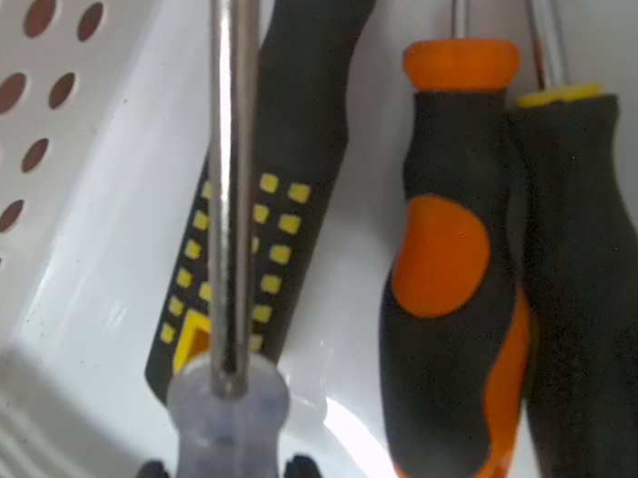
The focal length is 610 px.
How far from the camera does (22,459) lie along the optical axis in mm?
170

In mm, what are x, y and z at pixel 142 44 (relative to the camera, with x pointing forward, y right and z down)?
(131, -40, -41)

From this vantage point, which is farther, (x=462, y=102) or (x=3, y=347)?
(x=3, y=347)

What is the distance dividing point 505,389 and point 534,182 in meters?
0.033

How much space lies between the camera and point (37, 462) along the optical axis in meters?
0.169

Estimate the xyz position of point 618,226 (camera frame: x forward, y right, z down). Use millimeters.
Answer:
(112, 49, -3)

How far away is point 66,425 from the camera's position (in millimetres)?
164

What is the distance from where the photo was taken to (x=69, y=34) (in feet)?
0.359

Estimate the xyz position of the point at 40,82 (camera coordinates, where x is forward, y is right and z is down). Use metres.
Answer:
(0.110, -0.054, -0.028)

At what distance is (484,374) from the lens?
113 millimetres

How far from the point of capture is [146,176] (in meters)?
0.139

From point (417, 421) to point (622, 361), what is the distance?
1.35 inches

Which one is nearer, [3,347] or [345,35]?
[345,35]

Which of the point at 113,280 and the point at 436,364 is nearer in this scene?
the point at 436,364

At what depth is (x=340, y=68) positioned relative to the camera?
117mm

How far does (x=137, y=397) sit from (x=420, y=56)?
104mm

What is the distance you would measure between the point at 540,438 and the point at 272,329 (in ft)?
0.161

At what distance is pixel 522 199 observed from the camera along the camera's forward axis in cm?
11.6

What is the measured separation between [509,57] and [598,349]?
4.8 centimetres

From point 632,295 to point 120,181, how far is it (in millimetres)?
104

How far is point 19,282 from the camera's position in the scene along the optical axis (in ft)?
0.482
